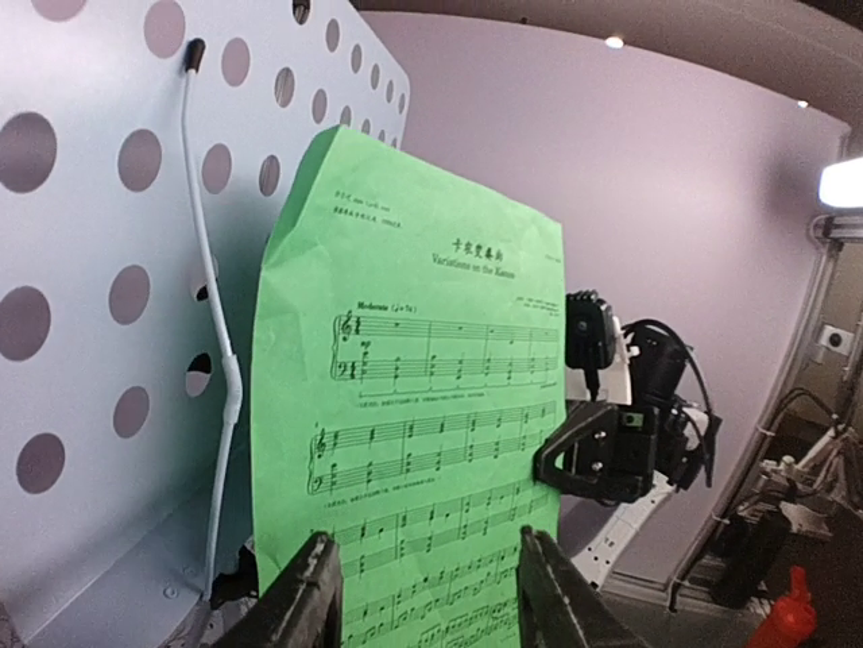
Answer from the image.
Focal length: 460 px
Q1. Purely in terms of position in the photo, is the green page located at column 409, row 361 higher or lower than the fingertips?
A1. higher

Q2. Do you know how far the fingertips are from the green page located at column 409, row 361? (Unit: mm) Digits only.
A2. 98

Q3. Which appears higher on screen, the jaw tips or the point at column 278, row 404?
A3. the point at column 278, row 404

